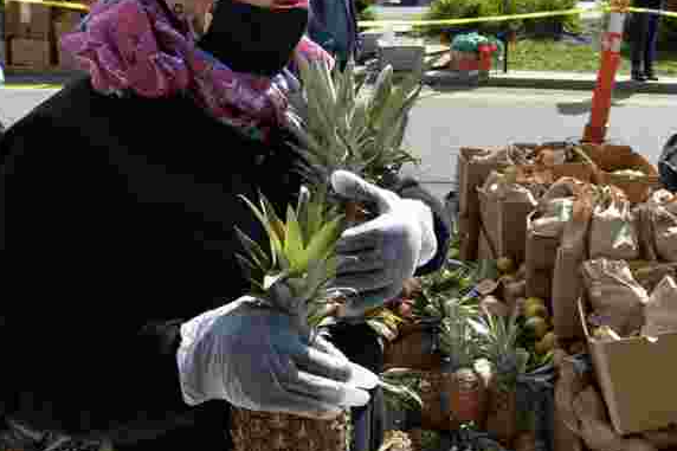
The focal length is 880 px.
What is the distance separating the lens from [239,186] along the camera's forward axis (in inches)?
61.8

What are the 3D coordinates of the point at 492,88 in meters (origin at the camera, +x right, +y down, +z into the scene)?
(2.18, -1.93, 12.23)

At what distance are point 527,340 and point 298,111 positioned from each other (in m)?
2.39

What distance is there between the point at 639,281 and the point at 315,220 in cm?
225

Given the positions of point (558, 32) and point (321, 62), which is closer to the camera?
point (321, 62)

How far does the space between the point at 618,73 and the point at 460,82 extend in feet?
7.78

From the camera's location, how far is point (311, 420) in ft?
4.74

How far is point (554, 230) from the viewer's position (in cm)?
367

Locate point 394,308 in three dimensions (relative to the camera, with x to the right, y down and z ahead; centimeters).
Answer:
(24, 34, 367)

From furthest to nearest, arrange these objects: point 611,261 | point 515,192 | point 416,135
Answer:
1. point 416,135
2. point 515,192
3. point 611,261

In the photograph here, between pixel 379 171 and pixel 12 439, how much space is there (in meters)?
2.34

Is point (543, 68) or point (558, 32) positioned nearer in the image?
point (543, 68)

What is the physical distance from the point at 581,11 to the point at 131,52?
12105 millimetres

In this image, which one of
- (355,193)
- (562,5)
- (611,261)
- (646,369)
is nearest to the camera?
(355,193)

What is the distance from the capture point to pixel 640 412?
281 centimetres

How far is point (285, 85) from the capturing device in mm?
1655

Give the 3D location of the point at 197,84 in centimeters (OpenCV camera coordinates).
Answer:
(-24, -24, 153)

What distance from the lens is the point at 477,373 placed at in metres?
3.44

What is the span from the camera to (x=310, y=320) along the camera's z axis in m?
1.36

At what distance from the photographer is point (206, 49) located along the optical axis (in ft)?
5.05

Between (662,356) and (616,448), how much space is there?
0.35m

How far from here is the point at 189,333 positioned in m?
1.38

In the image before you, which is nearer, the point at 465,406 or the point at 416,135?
the point at 465,406
